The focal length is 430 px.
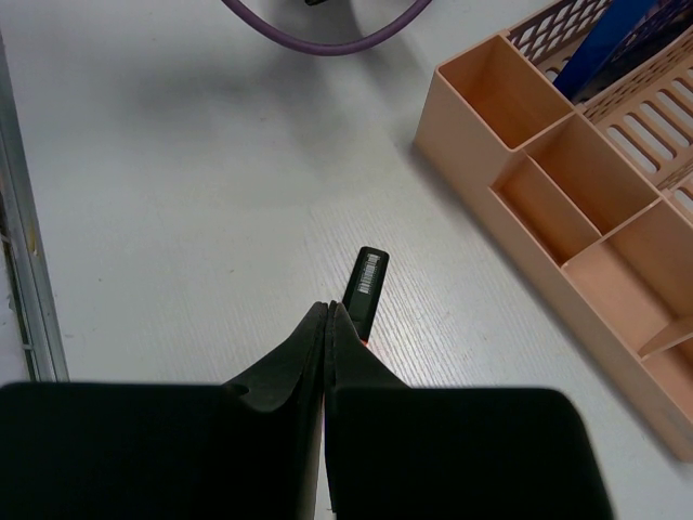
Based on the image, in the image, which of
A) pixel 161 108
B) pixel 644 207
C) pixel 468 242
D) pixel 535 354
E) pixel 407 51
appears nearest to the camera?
pixel 644 207

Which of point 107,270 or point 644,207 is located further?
point 107,270

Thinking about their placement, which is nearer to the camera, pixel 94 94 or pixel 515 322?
pixel 515 322

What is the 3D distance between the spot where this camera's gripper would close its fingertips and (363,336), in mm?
167

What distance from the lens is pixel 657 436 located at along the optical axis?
307 millimetres

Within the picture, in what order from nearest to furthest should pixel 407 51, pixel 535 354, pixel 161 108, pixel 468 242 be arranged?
pixel 535 354 → pixel 468 242 → pixel 161 108 → pixel 407 51

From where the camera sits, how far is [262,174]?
365mm

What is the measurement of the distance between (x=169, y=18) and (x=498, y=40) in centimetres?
31.7

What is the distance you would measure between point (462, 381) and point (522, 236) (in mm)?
118

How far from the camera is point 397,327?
12.85 inches

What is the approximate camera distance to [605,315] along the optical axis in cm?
31.2

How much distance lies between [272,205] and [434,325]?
16.5 centimetres

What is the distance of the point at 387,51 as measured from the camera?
0.413 meters

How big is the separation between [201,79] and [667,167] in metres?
0.436

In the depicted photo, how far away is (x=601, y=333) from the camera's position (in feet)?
0.983

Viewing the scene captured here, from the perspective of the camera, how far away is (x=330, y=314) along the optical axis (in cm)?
13.4

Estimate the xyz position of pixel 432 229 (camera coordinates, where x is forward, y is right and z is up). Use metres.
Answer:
(0.354, 0.071, 0.031)

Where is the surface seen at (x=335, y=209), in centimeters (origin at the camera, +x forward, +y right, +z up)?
(35.7, -1.0, 4.8)

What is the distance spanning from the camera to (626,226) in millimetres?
303

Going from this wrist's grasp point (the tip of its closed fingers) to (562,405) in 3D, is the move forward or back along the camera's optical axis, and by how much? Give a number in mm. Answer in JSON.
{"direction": "back", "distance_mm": 115}

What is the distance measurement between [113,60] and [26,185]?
14.4 cm

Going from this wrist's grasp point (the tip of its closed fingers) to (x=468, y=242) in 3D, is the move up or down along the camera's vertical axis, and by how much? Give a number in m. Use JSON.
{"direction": "up", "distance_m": 0.037}

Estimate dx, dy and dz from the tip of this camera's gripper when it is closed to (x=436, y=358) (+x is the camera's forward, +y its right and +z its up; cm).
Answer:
(17.0, 7.4, -5.2)

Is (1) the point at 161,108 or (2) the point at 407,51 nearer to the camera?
(1) the point at 161,108

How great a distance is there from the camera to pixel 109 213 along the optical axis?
34.8cm

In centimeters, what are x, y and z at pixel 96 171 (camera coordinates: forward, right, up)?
(36.0, -21.4, 8.1)

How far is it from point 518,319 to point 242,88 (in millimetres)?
317
